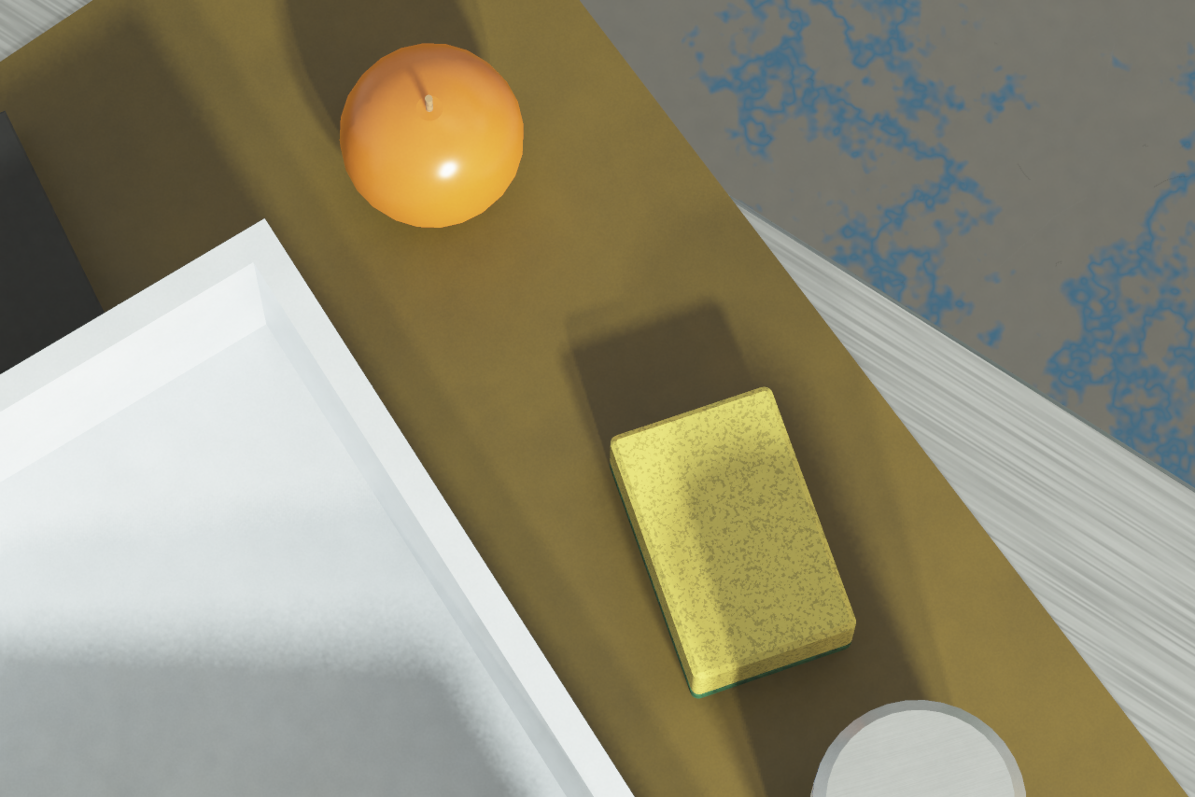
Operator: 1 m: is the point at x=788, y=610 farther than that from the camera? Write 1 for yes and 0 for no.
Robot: 1
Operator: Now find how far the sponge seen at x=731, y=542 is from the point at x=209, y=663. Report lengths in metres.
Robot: 0.2
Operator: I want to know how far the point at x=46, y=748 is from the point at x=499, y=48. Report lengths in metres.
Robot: 0.3
